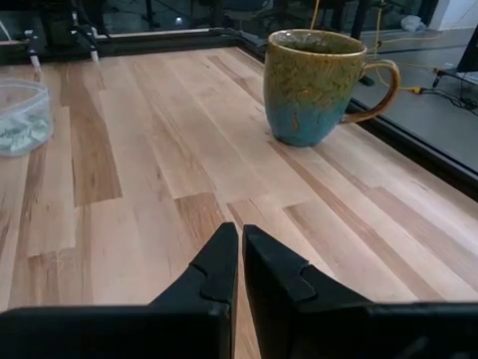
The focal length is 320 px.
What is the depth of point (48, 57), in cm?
60.0
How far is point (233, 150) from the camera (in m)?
0.38
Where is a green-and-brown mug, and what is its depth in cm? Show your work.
Location: (318, 85)
Edges: (263, 87), (398, 87)
Span in the image = 398 - 263 = 135 px
Real span ~ 14.8 cm
Depth = focal length * real span / span in the image = 320 * 14.8 / 135 = 35.1 cm
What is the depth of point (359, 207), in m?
0.30
